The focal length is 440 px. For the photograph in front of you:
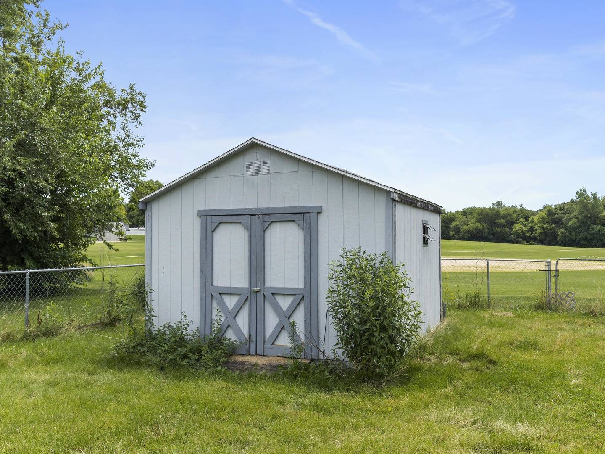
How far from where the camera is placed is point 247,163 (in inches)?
263

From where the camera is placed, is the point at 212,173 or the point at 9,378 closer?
the point at 9,378

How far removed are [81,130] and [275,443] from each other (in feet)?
45.9

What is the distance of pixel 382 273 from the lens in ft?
17.5

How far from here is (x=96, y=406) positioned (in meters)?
4.57

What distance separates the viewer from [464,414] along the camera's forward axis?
176 inches

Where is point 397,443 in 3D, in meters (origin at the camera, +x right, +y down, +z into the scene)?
(0.81, 1.86, 3.86)

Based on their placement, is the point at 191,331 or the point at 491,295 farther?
the point at 491,295

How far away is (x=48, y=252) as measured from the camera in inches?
522

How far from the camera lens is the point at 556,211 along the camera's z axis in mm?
65138

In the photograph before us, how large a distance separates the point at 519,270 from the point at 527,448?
21.8 meters

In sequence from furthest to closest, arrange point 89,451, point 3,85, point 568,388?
point 3,85 → point 568,388 → point 89,451

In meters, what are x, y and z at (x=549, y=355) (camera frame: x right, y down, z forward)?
(3.63, 1.89, 6.68)

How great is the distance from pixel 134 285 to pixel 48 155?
5773mm

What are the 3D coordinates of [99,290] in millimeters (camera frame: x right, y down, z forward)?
(-7246, 2255, 15619)

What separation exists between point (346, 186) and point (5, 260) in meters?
12.0

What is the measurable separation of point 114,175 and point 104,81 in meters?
4.32

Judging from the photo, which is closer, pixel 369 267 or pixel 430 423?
pixel 430 423

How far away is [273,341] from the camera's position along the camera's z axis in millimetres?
6427

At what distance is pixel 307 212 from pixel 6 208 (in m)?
9.80

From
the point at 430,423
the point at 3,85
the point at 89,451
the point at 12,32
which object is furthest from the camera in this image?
the point at 12,32

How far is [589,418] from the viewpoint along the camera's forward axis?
14.7 ft

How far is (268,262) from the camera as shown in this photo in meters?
6.53
